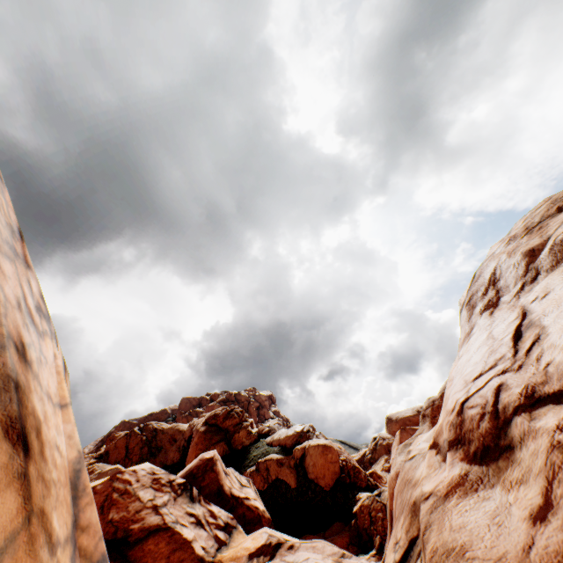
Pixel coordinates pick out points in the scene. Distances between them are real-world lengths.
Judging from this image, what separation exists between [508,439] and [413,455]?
202 inches

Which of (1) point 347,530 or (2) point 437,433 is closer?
(2) point 437,433

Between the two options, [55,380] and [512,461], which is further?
[512,461]

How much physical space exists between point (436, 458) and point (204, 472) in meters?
15.5

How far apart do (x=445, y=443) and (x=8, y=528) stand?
8.92m

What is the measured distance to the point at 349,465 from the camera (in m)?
35.9

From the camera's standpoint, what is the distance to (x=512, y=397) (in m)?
5.85

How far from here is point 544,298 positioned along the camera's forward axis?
298 inches

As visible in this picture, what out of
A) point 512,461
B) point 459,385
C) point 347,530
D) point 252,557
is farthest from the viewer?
point 347,530

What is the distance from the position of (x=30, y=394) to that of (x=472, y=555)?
7.00 meters

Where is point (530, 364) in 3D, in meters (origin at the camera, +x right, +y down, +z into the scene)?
(5.42, 1.81, 6.11)

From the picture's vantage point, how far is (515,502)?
4.73 metres

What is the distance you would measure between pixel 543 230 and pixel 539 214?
2.67 meters

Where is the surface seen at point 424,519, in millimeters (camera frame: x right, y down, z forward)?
(3091, 5145, 6086)

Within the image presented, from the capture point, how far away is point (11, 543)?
2.46 m

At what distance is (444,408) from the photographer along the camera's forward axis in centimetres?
866

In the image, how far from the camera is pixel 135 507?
13172 millimetres

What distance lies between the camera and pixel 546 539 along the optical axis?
12.8ft

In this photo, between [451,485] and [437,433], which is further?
[437,433]

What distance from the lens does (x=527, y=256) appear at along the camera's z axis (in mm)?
9523

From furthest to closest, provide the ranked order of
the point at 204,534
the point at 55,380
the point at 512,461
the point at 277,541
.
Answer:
the point at 204,534, the point at 277,541, the point at 512,461, the point at 55,380

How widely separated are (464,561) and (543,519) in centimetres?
146

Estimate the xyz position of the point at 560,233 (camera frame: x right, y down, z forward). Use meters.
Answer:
(8.40, -1.44, 8.47)
